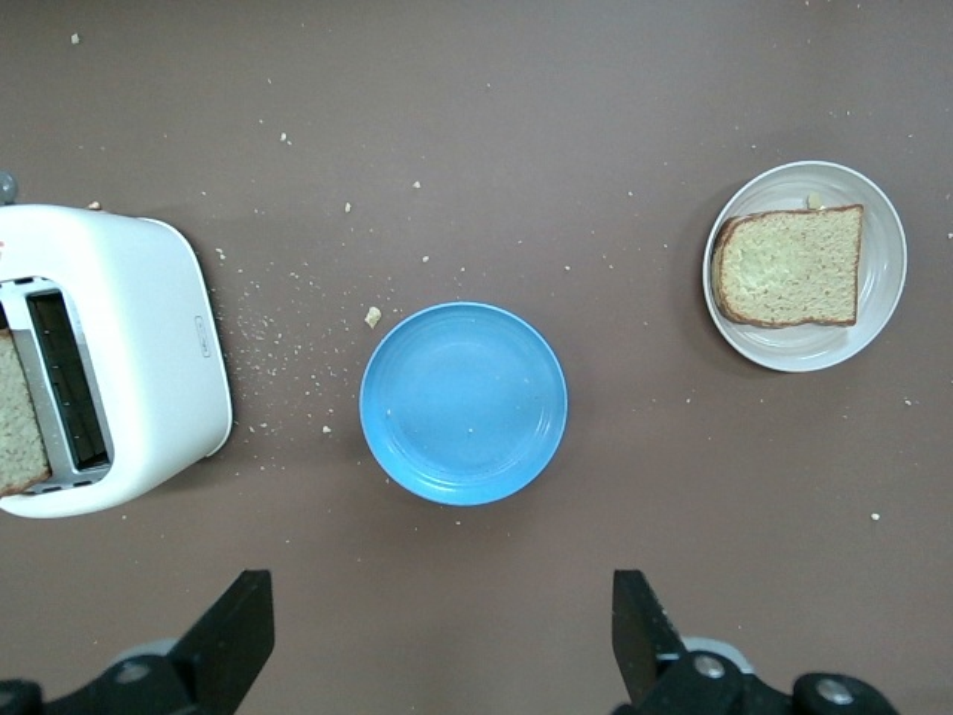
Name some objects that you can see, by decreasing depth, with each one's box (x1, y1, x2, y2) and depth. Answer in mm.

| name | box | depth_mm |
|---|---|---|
| blue plate | [360, 302, 567, 505] | 570 |
| white plate | [703, 161, 907, 372] | 553 |
| bread slice | [712, 204, 864, 328] | 543 |
| white toaster | [0, 206, 232, 517] | 400 |
| bread slice | [0, 329, 51, 498] | 392 |

